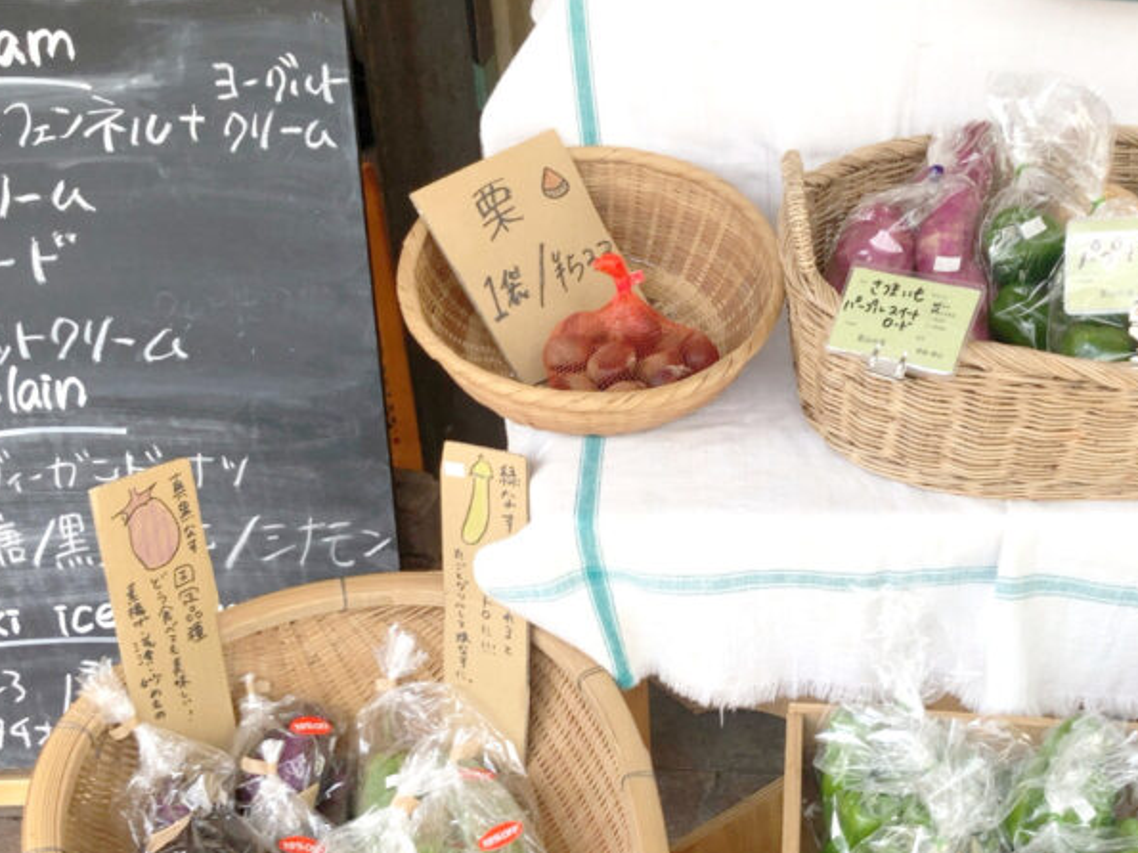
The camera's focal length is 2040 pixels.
- the price tag with japanese writing at x=465, y=605 z distance from camera: 1.41 m.
- range the price tag with japanese writing at x=465, y=605 to the woven basket at x=1133, y=404: 0.48 m.
- depth at the woven basket at x=1133, y=404: 1.23 m.
